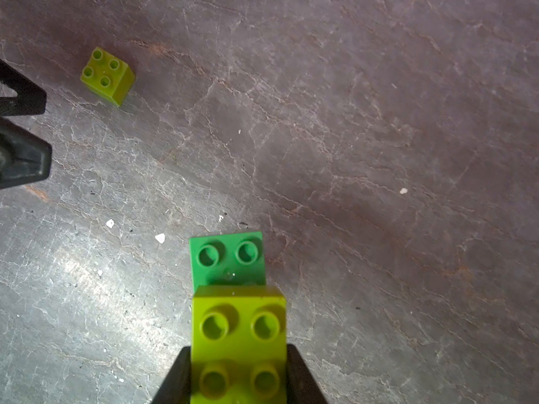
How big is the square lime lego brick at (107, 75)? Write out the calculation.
Physical size: about 3.4 cm
Edge pixels: (97, 94), (117, 58)
Apparent size = sqrt((117 - 97)^2 + (94 - 58)^2) = 41 px
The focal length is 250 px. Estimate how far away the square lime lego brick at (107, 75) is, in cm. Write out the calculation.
Depth = focal length * physical size / apparent size = 250 * 3.4 / 41 = 20.7 cm
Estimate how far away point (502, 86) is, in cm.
25.7
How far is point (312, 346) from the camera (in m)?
0.24
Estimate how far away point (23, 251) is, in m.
0.23
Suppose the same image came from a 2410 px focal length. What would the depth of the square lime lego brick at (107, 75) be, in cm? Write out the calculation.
Depth = focal length * physical size / apparent size = 2410 * 3.4 / 41 = 199.9 cm
